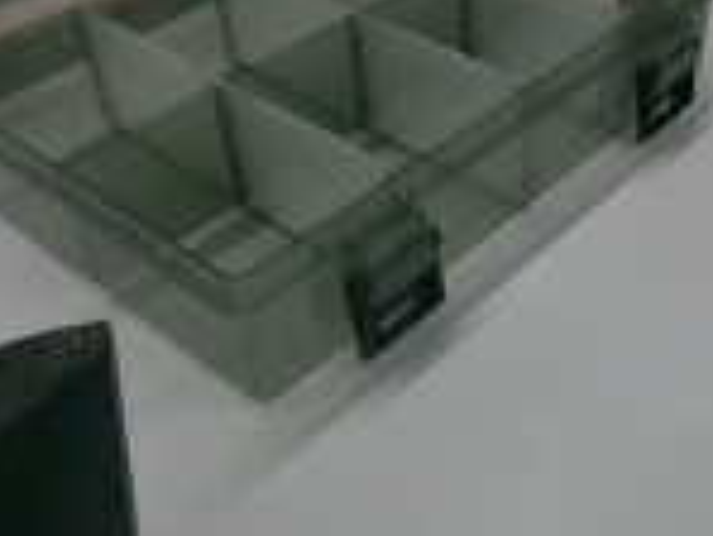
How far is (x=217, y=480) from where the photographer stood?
232 mm

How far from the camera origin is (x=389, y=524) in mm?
218

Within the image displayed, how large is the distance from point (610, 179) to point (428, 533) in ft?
0.43

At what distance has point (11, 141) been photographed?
0.865ft

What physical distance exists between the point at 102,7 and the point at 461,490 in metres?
0.18

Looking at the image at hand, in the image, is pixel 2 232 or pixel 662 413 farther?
pixel 2 232

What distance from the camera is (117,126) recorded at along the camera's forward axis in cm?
32.7

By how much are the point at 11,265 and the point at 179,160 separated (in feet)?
0.18

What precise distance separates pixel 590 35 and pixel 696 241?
2.78 inches

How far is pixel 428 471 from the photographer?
8.96 inches

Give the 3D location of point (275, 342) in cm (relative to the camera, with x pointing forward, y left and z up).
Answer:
(23.6, 1.7, -1.6)

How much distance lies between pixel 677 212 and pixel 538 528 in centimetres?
11.5

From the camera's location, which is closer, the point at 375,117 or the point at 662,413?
the point at 662,413

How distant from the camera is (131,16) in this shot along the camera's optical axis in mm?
327

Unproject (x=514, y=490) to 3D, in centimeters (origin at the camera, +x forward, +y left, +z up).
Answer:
(22.1, -3.4, -4.8)

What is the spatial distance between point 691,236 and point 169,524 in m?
0.15

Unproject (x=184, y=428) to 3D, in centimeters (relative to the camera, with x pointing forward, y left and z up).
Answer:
(24.5, 3.8, -3.6)

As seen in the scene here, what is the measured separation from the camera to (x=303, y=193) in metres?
0.28

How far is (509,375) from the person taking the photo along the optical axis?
0.808ft

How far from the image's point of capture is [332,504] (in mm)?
224
